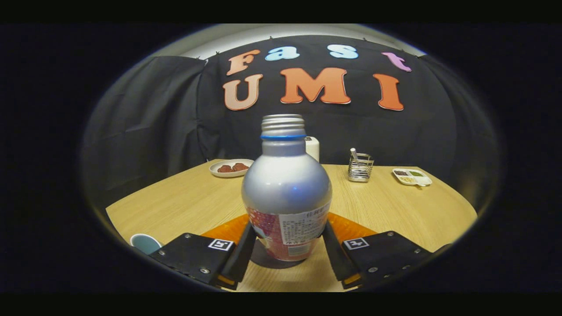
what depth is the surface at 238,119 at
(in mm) Roughly 821 mm.
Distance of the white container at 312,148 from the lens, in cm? Its depth is about 46.3 cm.
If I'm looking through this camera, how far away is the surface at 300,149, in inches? 3.8 in, roughly.
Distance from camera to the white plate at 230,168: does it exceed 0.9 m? No.
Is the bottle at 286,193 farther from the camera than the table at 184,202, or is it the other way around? The table sits farther back.
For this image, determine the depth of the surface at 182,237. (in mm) About 65 mm.
